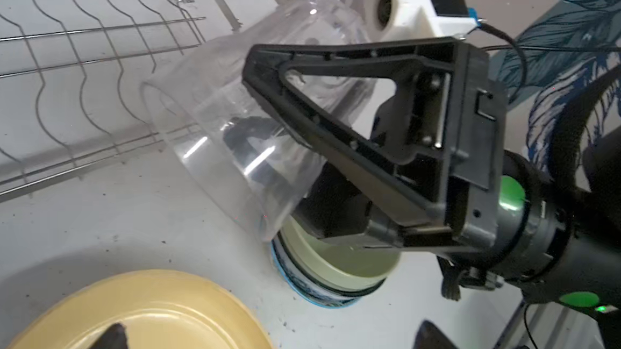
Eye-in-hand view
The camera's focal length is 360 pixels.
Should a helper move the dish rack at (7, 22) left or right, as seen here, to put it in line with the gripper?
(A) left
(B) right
B

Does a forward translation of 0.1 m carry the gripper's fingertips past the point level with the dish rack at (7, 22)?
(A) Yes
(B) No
B

